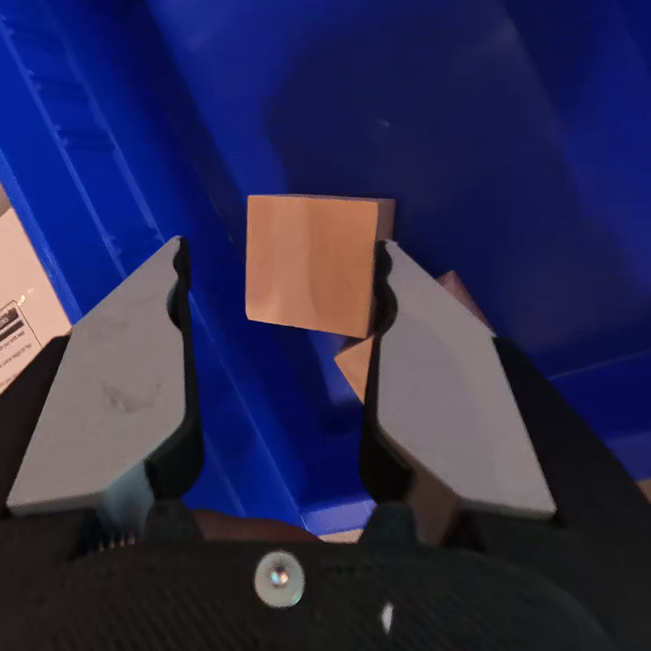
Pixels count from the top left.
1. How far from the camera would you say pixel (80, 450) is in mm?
67
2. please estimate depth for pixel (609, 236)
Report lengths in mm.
178
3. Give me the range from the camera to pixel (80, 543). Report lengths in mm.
57
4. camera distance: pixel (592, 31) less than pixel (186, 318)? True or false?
False
